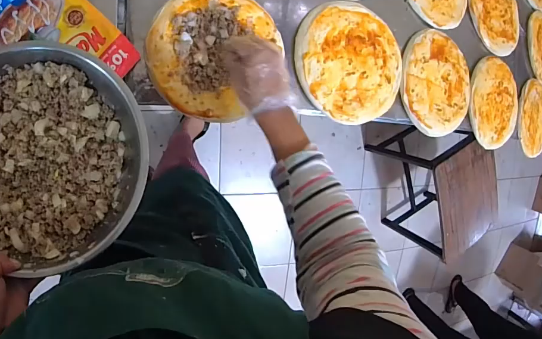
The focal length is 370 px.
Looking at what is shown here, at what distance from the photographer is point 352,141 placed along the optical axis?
141.6 centimetres

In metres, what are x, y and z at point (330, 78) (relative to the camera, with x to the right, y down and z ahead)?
(0.099, -0.143, 0.572)

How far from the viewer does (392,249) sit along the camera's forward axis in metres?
1.585

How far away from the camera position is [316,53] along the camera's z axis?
554mm

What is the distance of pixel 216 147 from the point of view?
123.7cm

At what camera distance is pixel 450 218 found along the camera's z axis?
1095 millimetres

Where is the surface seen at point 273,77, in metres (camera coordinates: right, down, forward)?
(0.005, -0.109, 0.434)

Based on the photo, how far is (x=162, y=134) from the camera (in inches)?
46.24

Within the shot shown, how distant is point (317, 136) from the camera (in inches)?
53.87

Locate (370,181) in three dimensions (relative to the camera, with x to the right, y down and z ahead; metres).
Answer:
(0.411, 0.050, 1.465)

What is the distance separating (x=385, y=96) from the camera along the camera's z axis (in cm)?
61.1

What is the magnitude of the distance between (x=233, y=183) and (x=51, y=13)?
97.8cm

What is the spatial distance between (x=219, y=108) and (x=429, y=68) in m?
0.412

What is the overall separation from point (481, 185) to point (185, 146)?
0.978 metres

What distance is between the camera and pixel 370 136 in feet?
4.731
